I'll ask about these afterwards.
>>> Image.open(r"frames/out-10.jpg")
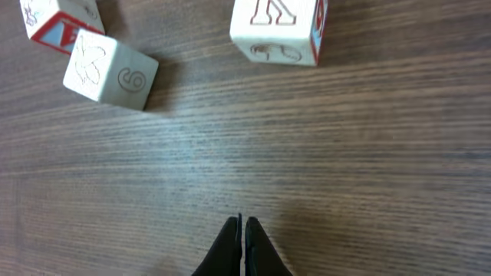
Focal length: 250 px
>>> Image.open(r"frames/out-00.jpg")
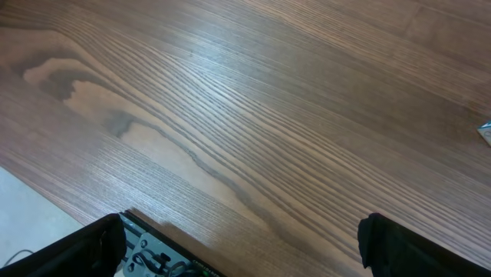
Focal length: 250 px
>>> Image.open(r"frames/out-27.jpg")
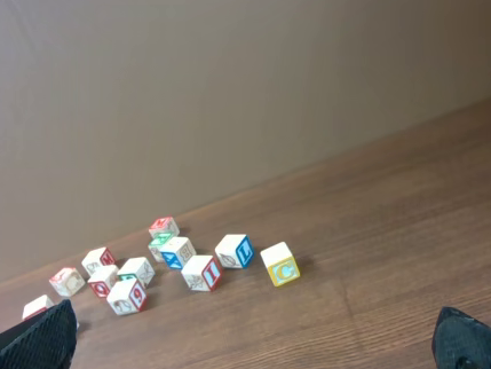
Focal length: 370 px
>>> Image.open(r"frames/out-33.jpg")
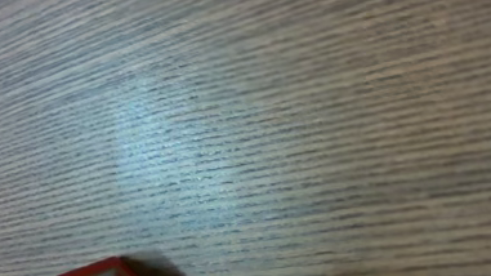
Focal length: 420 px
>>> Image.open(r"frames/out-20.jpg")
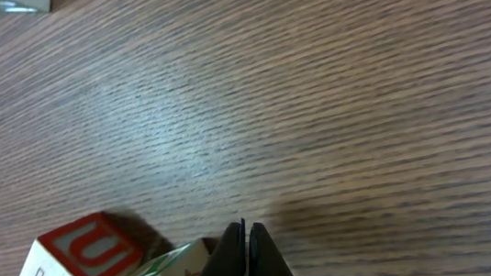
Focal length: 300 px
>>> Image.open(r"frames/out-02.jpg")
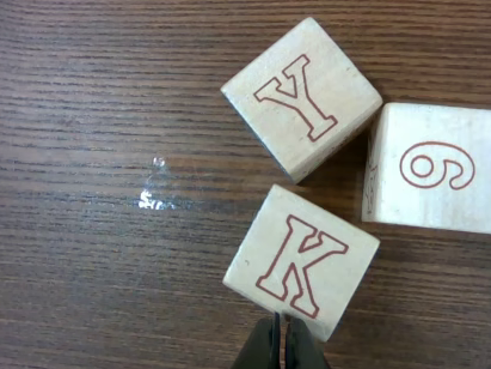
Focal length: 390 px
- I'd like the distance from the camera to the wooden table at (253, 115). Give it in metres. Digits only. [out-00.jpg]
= 0.353
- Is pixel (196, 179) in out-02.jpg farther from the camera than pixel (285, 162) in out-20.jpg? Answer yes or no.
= yes
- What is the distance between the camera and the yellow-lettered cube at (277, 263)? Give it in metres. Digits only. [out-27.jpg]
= 0.380
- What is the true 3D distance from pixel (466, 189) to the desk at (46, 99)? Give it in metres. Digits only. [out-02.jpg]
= 0.139
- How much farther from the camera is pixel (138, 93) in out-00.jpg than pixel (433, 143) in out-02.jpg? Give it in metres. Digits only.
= 0.290
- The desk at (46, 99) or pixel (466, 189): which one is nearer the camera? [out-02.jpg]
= pixel (466, 189)
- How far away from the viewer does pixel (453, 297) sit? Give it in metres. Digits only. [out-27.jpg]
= 0.296
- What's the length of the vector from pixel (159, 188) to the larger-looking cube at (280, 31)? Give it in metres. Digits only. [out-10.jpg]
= 0.101
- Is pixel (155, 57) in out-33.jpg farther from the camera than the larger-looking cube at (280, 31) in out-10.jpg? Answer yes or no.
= yes
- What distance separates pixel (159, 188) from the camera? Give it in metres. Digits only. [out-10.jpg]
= 0.136
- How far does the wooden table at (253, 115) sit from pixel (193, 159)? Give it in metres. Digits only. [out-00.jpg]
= 0.106
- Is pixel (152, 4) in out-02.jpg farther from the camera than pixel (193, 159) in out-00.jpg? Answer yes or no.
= no
